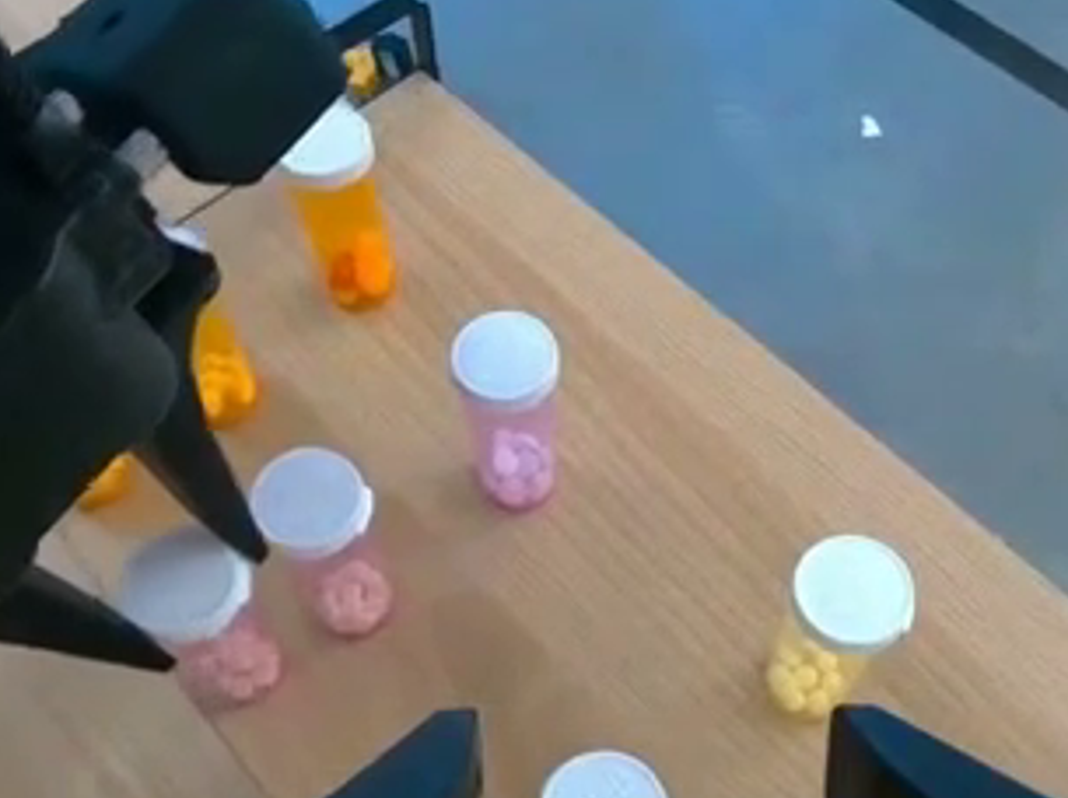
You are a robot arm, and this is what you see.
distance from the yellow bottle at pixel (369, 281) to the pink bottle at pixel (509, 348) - 10 centimetres.
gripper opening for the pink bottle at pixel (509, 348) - 2 centimetres.
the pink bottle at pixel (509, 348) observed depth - 28 centimetres.
